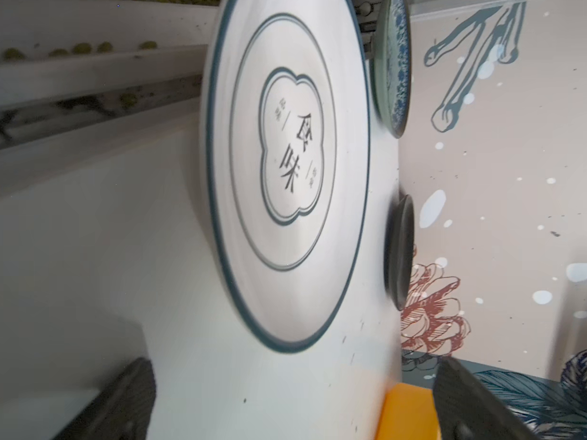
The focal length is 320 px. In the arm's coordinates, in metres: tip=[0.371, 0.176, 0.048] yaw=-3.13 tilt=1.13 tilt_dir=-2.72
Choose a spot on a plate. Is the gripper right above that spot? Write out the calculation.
Plate: at (285, 99)
Spot straight below the gripper: (188, 340)
Error right in the picture ≈ 0.059 m
Error up in the picture ≈ 0.084 m
Picture right, in the arm's axes = (cos(yaw), sin(yaw)) = (cos(-3.13), sin(-3.13)) = (-1.000, -0.012)
Picture up, in the arm's axes = (-sin(yaw), cos(yaw)) = (0.012, -1.000)
Move = error right * picture right + error up * picture up = 0.059 * (-1.000, -0.012) + 0.084 * (0.012, -1.000) = (-0.058, -0.085) m
Goal = tip + move = (0.371, 0.176) + (-0.058, -0.085) = (0.313, 0.091) m
Length of the move = sqrt((-0.058)^2 + (-0.085)^2) = 0.103 m
Lined up (within 0.02 m)? 0.103 >= 0.02, so no
